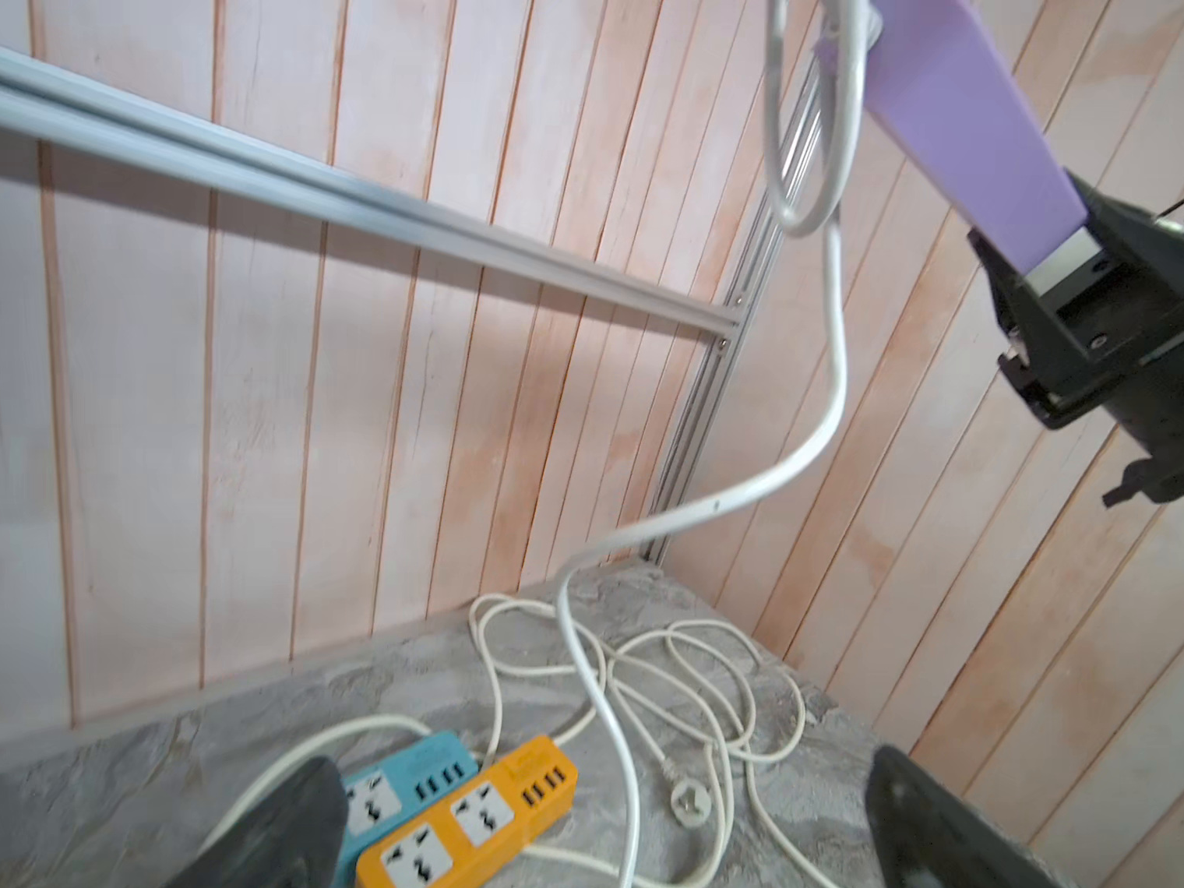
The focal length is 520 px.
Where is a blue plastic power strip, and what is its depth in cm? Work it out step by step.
Pixel: (410, 780)
Edge pixels: (363, 770), (407, 820)
Size in pixels = sqrt((407 - 363)^2 + (820 - 770)^2) = 67 px
Actual size ≈ 4.7 cm
Distance from the camera = focal length * actual size / size in pixels = 520 * 4.7 / 67 = 36.5 cm
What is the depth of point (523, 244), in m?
0.45
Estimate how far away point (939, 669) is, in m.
0.66
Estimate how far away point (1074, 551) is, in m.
0.57
